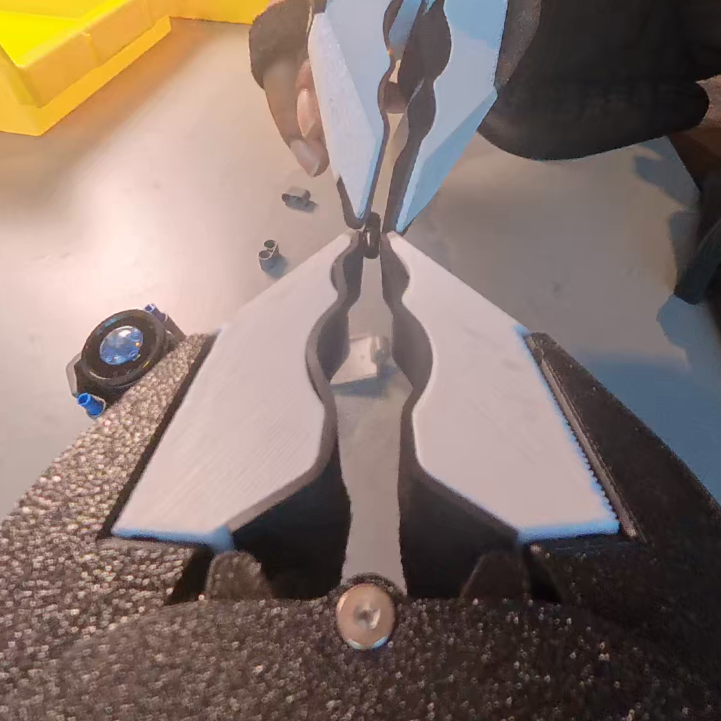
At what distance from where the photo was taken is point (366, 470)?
0.202 m

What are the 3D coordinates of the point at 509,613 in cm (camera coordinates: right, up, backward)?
(1.5, -2.5, -5.6)

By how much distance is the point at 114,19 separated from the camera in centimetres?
34.0

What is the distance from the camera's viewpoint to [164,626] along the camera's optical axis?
0.056 metres

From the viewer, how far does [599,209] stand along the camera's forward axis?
0.288 metres

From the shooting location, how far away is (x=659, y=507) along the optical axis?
0.225 ft

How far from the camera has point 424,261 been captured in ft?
0.381

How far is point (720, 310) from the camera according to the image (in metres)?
0.236

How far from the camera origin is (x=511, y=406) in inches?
3.26

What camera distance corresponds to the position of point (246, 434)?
8.0cm
